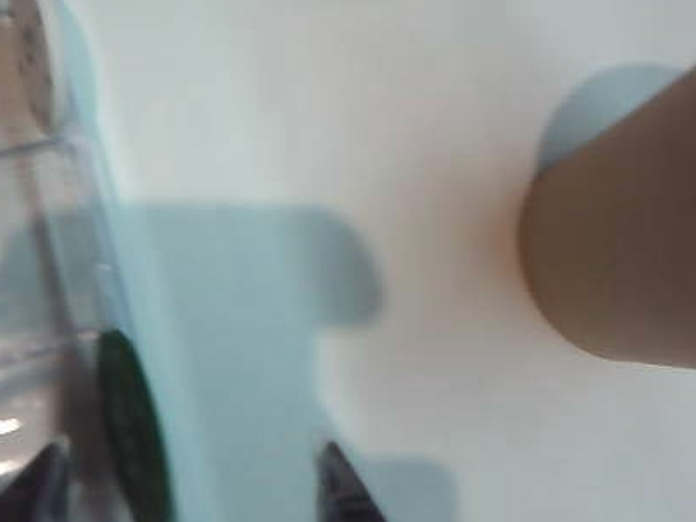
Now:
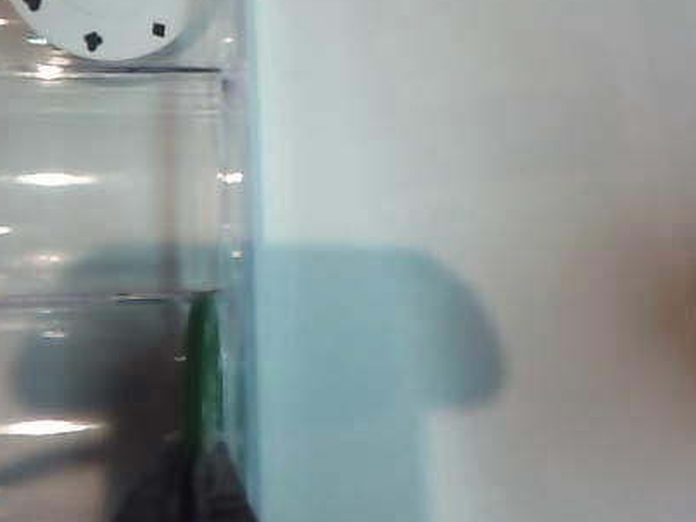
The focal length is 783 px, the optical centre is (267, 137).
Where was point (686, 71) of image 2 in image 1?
[493, 42]
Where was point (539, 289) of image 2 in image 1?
[393, 238]
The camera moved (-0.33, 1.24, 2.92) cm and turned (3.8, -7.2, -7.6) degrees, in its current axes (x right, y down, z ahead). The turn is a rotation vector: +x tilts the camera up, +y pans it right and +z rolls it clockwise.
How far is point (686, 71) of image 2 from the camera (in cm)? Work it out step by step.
In image 1: (493, 42)
Lens distortion: small
Corrected for the turn = (493, 42) rotated by (-3.8, 7.2, 7.6) degrees = (610, 130)
Shift in x = 610 − 686 = -76 px
Pixels from centre = 610 − 267 = 343 px
Depth = (focal length × move right − pixels from centre × move ahead) / shift = (783 × (-0.33) − 343 × 2.92) / (-76) = (-258.39 − 1001.56) / (-76) = -1259.95 / (-76) = 16.6 cm
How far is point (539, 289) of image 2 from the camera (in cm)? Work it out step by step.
In image 1: (393, 238)
Lens distortion: small
Corrected for the turn = (393, 238) rotated by (-3.8, 7.2, 7.6) degrees = (480, 318)
Shift in x = 480 − 539 = -59 px
Pixels from centre = 480 − 267 = 213 px
Depth = (focal length × move right − pixels from centre × move ahead) / shift = (783 × (-0.33) − 213 × 2.92) / (-59) = (-258.39 − 621.96) / (-59) = -880.35 / (-59) = 14.9 cm
